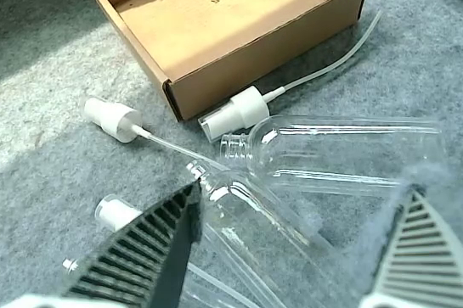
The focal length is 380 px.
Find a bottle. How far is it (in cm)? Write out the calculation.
Location: (312, 154)
Edges: (220, 153), (441, 158)
Size in pixels = sqrt((441 - 220)^2 + (158 - 153)^2) = 221 px
Physical size ≈ 12.6 cm
Distance from the camera = focal length * physical size / size in pixels = 380 * 12.6 / 221 = 21.7 cm
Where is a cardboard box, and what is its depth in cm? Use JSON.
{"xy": [205, 34], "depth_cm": 29.7}
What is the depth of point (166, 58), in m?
0.291
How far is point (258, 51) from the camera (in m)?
0.238
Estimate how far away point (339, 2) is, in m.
0.246
